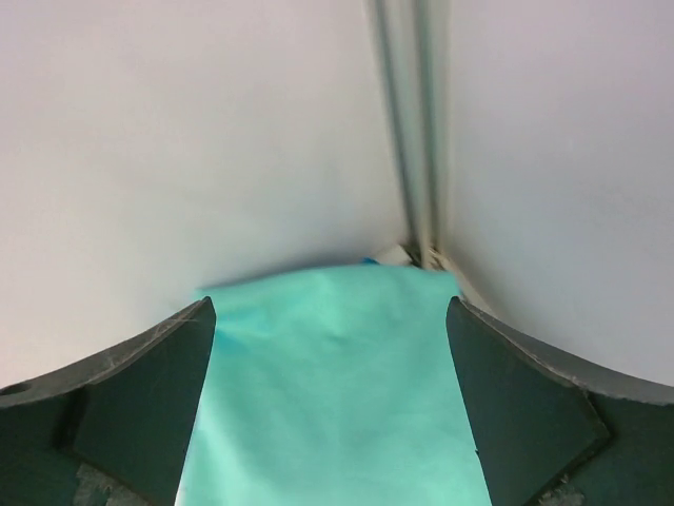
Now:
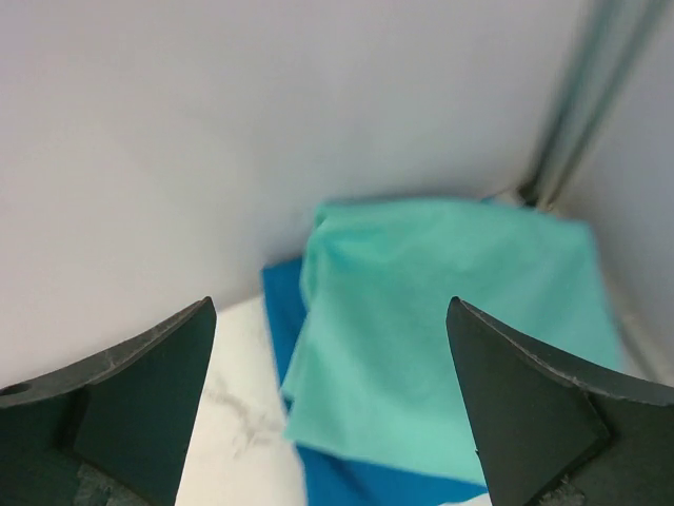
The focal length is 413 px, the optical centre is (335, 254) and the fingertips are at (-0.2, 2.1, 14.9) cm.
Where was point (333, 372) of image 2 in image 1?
[217, 460]
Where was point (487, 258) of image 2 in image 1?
[362, 320]
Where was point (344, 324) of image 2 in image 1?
[227, 408]
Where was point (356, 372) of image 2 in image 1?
[236, 457]
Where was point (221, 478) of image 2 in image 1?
out of view
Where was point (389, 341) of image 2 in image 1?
[269, 420]
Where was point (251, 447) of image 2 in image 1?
out of view
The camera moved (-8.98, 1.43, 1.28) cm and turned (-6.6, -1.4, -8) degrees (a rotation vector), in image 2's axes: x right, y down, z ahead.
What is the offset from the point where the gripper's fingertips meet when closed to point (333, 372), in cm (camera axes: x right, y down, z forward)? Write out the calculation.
Match in image 1: (217, 460)
Lens distortion: small
Corrected for the turn = (217, 460) rotated by (6.6, 1.4, 8) degrees = (210, 386)
Parallax in x = 210 − 333 = -123 px
Pixels from centre = 210 − 335 = -125 px
Depth = (focal length × move right − pixels from centre × move ahead) / parallax = (413 × (-8.98) − (-125) × 1.28) / (-123) = (-3708.74 − (-160)) / (-123) = -3548.74 / (-123) = 28.9 cm
Right of the camera = (x − centre x) × depth / focal length = (333 − 335) × 28.9 / 413 = -0.1 cm
Down from the camera = (y − centre y) × depth / focal length = (372 − 254) × 28.9 / 413 = 8.3 cm
Offset = (right, down, depth) − fingertips = (-0.1, 8.3, 28.9) − (-0.2, 2.1, 14.9) = (0.1, 6.2, 14.0) cm
If I closed now, would that point be between the fingertips? no
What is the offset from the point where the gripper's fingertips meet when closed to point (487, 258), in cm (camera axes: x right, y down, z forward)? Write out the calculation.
Match in image 1: (362, 320)
Lens distortion: small
Corrected for the turn = (362, 320) rotated by (6.6, 1.4, 8) degrees = (366, 276)
Parallax in x = 366 − 487 = -121 px
Pixels from centre = 366 − 335 = 31 px
Depth = (focal length × move right − pixels from centre × move ahead) / parallax = (413 × (-8.98) − 31 × 1.28) / (-121) = (-3708.74 − 39.68) / (-121) = -3748.42 / (-121) = 31.0 cm
Right of the camera = (x − centre x) × depth / focal length = (487 − 335) × 31.0 / 413 = 11.4 cm
Down from the camera = (y − centre y) × depth / focal length = (258 − 254) × 31.0 / 413 = 0.3 cm
Offset = (right, down, depth) − fingertips = (11.4, 0.3, 31.0) − (-0.2, 2.1, 14.9) = (11.6, -1.8, 16.1) cm
If I closed now, would that point be between the fingertips? no
